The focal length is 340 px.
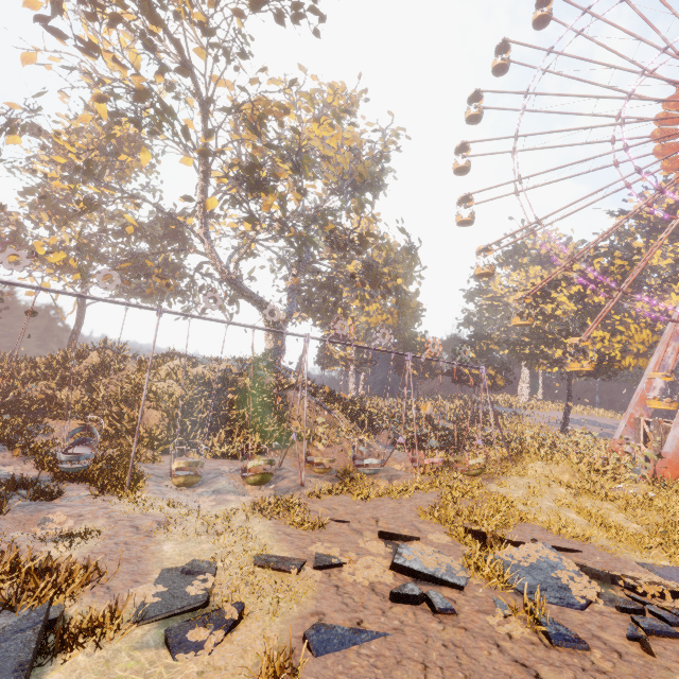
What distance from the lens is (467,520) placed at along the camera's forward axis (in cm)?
1141

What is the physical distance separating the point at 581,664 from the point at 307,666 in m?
4.50

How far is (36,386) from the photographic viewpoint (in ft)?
72.0

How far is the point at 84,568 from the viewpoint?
20.1ft

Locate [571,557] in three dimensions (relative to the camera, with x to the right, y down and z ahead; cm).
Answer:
(653, 614, 956)

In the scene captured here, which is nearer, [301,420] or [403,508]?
[403,508]

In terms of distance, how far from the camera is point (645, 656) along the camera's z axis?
19.4ft

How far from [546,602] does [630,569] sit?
186 inches

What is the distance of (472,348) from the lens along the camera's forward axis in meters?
46.2

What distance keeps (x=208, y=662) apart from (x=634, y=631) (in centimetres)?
752

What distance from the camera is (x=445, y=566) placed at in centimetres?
814

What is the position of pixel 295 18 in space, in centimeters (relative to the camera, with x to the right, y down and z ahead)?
(-214, -1561, 1652)

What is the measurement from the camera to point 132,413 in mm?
17297

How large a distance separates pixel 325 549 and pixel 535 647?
451cm

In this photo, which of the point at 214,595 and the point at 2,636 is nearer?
the point at 2,636

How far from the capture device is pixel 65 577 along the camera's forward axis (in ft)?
18.9

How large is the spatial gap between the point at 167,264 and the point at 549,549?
4725 cm

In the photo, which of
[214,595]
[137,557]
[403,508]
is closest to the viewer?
[214,595]

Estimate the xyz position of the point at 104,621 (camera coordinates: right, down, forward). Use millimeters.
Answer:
(-3385, 4058, 4891)

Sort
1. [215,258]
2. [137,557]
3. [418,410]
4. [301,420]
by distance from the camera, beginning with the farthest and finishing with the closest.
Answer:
[418,410] → [215,258] → [301,420] → [137,557]

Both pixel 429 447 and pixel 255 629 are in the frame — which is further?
pixel 429 447

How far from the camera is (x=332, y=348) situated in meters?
56.8

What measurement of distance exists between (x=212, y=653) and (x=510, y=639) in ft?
16.4
